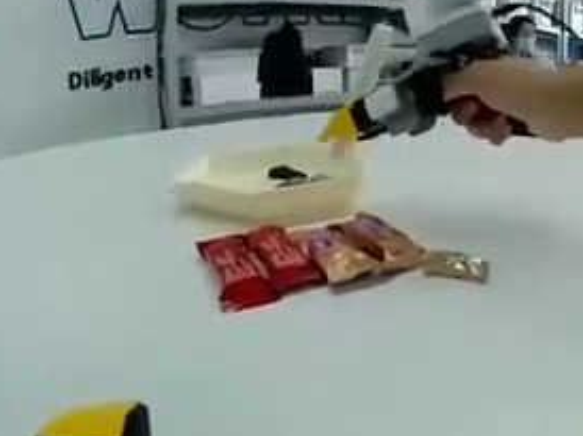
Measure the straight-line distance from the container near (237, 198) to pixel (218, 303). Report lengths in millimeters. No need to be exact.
159
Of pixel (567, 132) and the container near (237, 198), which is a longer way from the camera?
container near (237, 198)
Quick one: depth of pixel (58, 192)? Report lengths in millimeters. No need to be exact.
631
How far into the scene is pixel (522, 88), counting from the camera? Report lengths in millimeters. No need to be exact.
283
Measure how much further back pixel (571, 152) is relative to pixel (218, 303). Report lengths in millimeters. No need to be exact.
389
